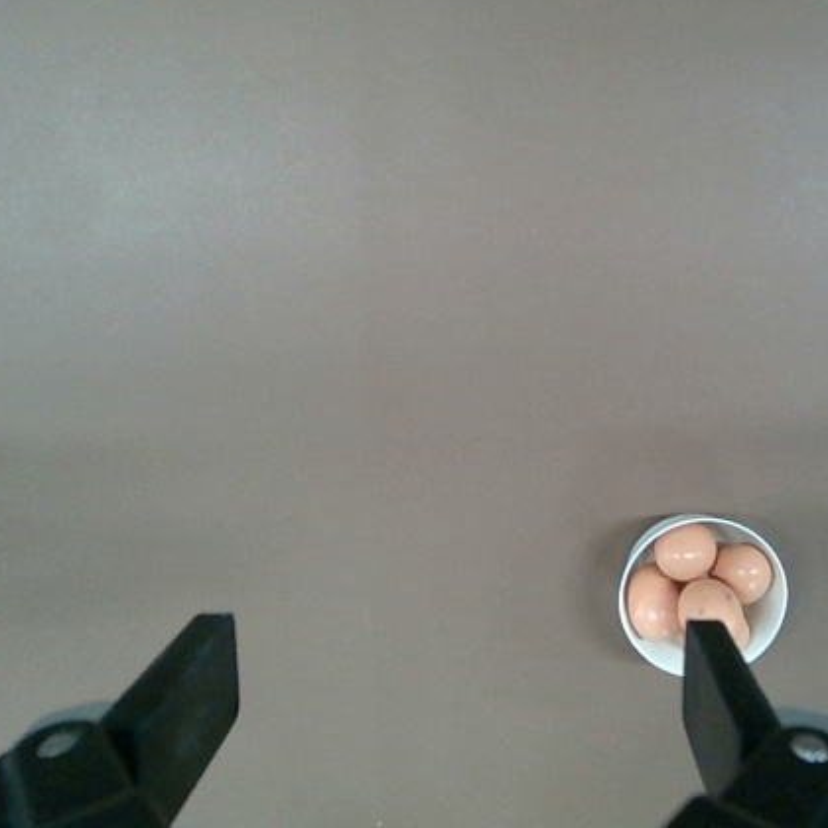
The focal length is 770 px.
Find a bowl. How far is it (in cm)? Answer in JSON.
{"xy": [763, 616], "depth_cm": 54.5}
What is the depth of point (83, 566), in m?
0.576
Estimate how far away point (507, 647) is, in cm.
58.3
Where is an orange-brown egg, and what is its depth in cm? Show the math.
Pixel: (651, 592)
Endpoints: (653, 566), (653, 639)
Span in pixels = 639 - 566 = 73 px
Real span ~ 4.9 cm
Depth = focal length * real span / span in pixels = 770 * 4.9 / 73 = 51.7 cm
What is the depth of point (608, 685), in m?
0.587
